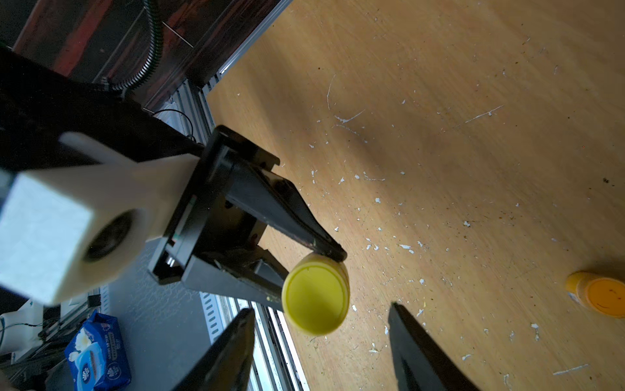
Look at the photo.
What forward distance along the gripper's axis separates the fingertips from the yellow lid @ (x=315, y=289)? To be level with the yellow lid @ (x=315, y=289), the gripper must still advance 0.5 inches.
